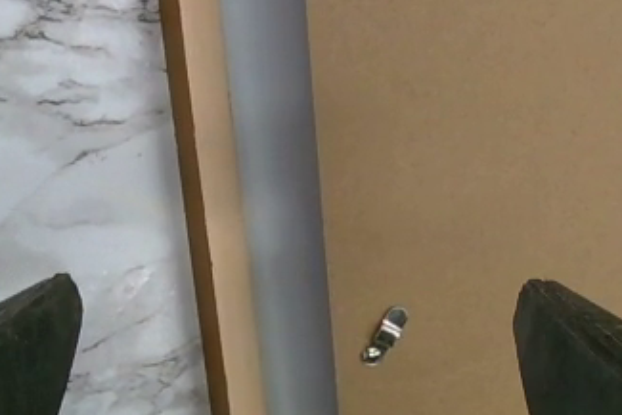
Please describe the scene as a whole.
A white surface with grey marble-like veining occupies the left side, bordered by a tan strip with a darker brown edge and a smooth grey band. To the right lies a plain brown panel bearing a small, shiny metal piece. Two dark gripper fingers are visible at the lower left and lower right.
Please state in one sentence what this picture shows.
The picture shows a close view of a flat brown panel with a small metal fitting, beside a grey strip, a tan wooden-looking edge and a marble-patterned surface, with two dark gripper fingers at the lower sides.
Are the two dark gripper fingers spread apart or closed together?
Spread apart.
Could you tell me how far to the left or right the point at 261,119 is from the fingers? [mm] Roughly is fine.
22 mm left
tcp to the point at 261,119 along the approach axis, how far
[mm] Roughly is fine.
134 mm
